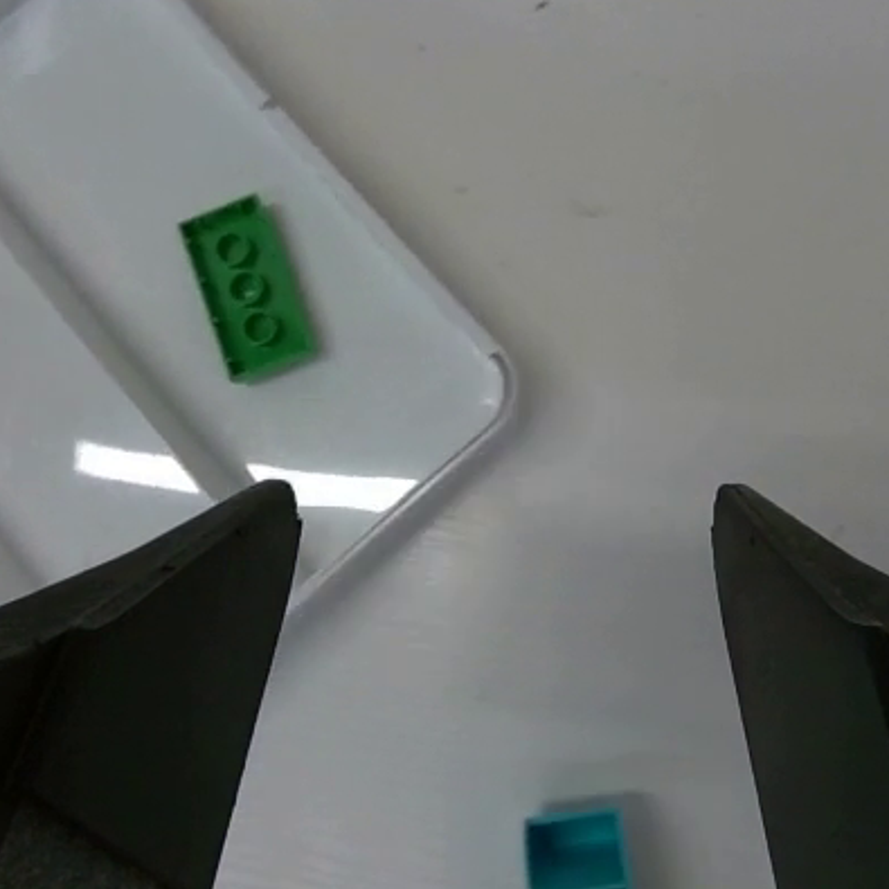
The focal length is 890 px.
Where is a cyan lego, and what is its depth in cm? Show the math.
Pixel: (584, 876)
Edges: (527, 878), (628, 871)
Apparent span = √((628 - 527)² + (878 - 871)²) = 101 px
Physical span ≈ 3.1 cm
Distance from the camera = focal length · physical span / apparent span = 890 · 3.1 / 101 = 27.3 cm
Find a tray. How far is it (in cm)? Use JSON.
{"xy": [505, 376], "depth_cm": 31.8}
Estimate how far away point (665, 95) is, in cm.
33.7
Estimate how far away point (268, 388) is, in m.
0.326
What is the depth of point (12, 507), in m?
0.325
